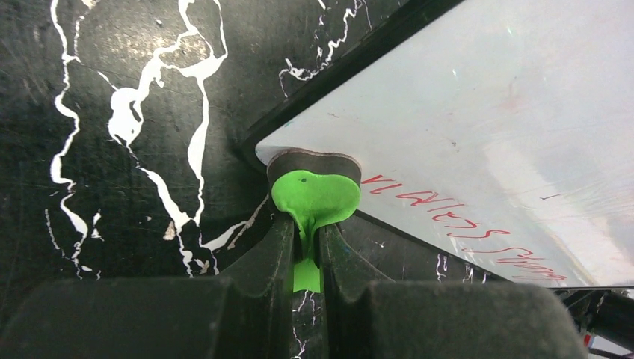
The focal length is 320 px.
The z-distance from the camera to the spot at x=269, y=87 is 14.5 cm.
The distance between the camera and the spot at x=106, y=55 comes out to 11.2 cm.
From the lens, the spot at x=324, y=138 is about 11.5 cm away.
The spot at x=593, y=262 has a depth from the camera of 19.7 cm.
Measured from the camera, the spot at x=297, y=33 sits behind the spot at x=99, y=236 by 2.4 cm.
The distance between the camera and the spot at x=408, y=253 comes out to 21.9 cm.
